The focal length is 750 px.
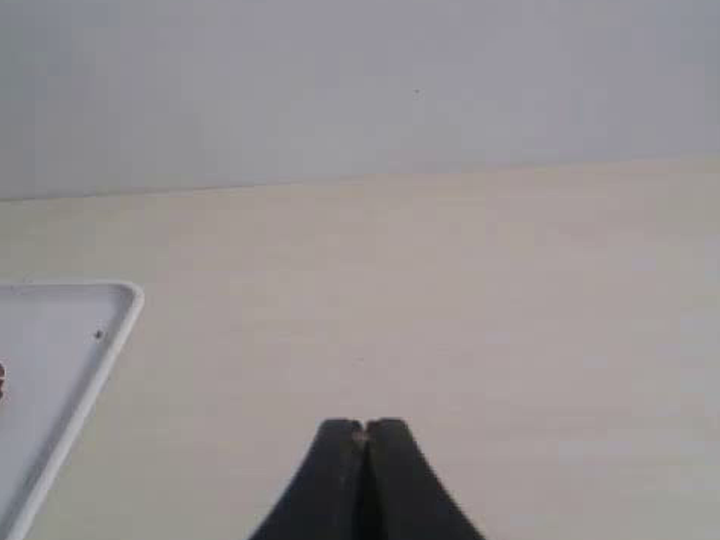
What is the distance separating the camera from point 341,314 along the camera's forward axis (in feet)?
1.637

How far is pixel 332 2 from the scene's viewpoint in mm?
599

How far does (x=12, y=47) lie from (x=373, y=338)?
0.393 m

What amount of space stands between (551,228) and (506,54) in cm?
15.5

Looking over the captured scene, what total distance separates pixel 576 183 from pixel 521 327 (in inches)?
9.48

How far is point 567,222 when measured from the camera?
60.3cm

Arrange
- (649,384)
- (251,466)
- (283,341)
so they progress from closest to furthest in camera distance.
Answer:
(251,466) → (649,384) → (283,341)

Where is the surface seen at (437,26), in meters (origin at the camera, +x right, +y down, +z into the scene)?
(0.063, -0.199, 0.612)

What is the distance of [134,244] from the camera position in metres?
0.596

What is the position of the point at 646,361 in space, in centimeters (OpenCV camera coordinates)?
(16.8, 5.4, 44.3)

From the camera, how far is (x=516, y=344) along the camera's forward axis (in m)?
0.461

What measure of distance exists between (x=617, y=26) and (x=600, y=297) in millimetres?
252

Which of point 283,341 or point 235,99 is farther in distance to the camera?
point 235,99

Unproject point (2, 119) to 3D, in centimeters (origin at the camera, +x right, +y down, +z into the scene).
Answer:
(-30.4, -12.8, 64.3)

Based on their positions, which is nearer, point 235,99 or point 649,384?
point 649,384

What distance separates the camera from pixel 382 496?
3.61 inches

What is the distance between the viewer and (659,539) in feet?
1.090

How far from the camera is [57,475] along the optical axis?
1.234ft

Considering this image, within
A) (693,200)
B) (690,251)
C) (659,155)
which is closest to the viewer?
(690,251)

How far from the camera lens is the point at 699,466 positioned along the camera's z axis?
36.9 cm

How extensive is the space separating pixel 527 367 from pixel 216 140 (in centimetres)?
35.8

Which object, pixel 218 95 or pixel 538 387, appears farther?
pixel 218 95

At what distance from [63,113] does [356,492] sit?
62.6 cm
